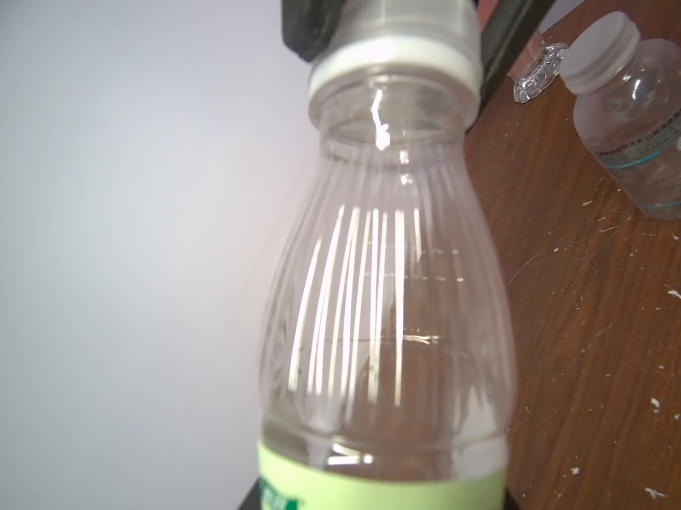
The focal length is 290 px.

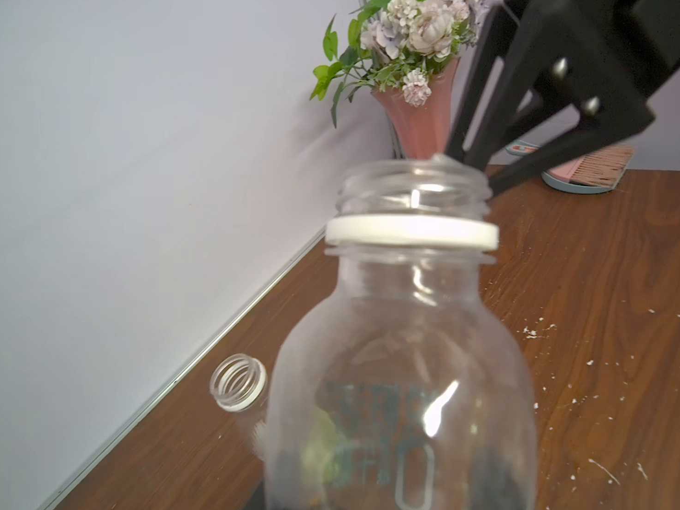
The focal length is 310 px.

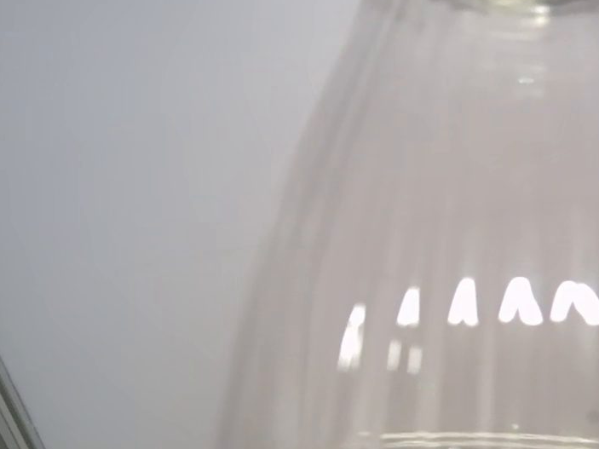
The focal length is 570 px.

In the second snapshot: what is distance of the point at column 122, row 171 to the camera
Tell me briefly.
Roughly 0.476m.
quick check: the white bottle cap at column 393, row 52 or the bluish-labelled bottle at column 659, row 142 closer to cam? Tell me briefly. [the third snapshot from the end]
Should be the white bottle cap.
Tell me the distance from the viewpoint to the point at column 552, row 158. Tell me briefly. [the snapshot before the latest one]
Maybe 0.146m.
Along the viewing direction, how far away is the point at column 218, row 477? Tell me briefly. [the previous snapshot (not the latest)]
Around 0.392m.
